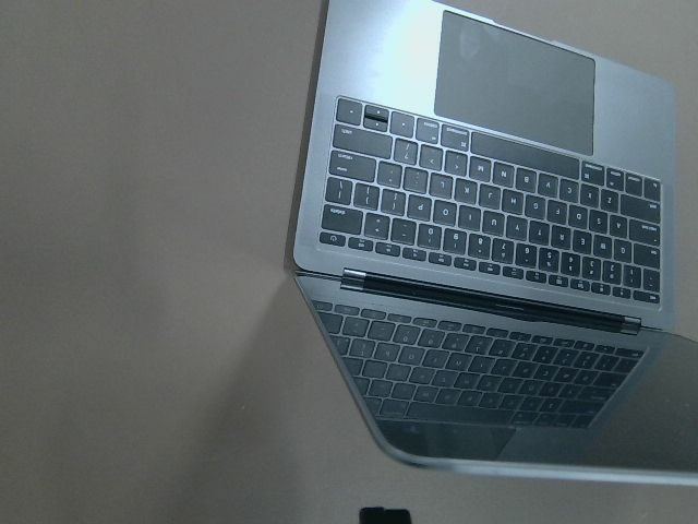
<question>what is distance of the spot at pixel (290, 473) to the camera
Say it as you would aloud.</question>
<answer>thirty-one centimetres</answer>
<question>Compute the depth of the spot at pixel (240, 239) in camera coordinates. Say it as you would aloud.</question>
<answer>thirty-two centimetres</answer>
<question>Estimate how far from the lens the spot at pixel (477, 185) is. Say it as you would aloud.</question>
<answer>thirty-six centimetres</answer>
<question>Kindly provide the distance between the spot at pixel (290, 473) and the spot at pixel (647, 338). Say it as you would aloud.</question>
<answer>twenty-five centimetres</answer>
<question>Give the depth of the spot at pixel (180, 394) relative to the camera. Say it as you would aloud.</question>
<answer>thirty centimetres</answer>
